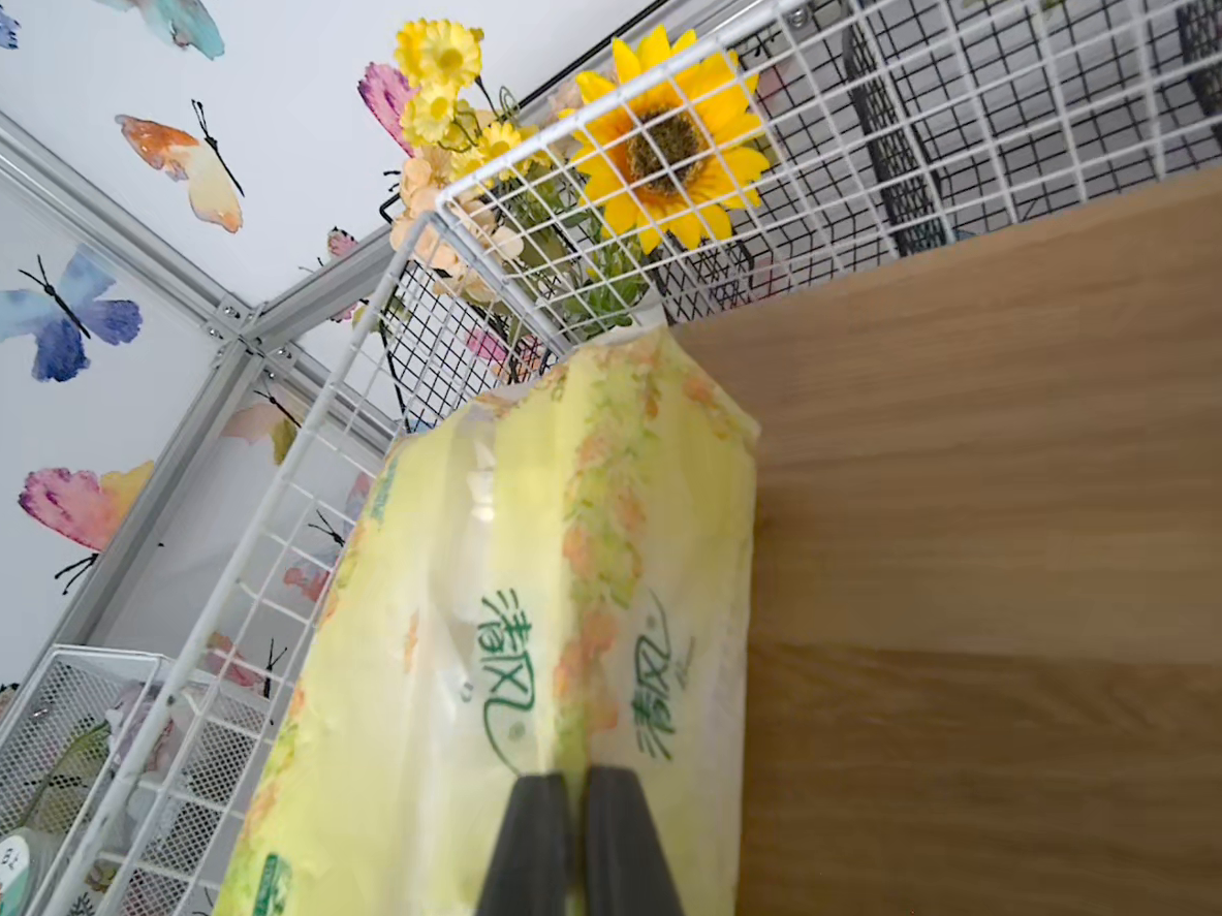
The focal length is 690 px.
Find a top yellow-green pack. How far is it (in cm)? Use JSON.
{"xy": [504, 581], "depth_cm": 11.5}
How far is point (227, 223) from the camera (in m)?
0.603
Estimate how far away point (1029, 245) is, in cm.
15.3
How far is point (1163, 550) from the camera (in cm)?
10.7
